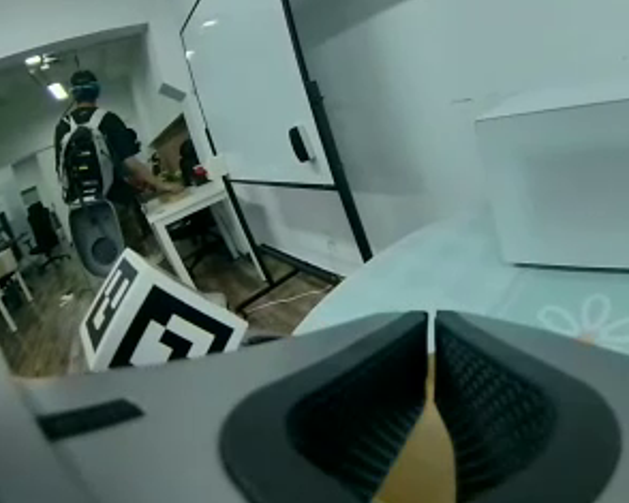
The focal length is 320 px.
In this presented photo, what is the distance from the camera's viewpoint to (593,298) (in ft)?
1.075

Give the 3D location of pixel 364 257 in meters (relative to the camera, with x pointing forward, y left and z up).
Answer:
(1.036, -0.154, -0.023)

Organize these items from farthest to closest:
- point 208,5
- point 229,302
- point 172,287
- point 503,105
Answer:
point 229,302 → point 208,5 → point 503,105 → point 172,287

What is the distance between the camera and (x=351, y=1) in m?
0.909

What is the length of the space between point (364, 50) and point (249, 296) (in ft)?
5.978

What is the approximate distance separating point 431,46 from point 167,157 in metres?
4.790

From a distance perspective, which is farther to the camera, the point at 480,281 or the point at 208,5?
the point at 208,5

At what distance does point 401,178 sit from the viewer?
45.39 inches

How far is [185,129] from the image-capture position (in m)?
3.433

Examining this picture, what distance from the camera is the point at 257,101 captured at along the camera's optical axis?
3.716ft

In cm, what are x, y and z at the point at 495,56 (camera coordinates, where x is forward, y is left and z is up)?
(61.7, -42.8, 48.2)

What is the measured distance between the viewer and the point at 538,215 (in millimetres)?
374

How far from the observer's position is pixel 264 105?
110.6cm

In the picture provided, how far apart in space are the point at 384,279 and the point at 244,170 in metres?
1.145

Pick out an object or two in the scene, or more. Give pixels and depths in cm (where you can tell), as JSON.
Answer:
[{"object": "desk", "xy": [191, 202], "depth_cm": 220.7}, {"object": "container", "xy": [420, 476]}]

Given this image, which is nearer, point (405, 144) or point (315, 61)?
point (405, 144)

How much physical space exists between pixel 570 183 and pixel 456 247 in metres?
0.295

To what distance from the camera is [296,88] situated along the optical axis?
887 mm
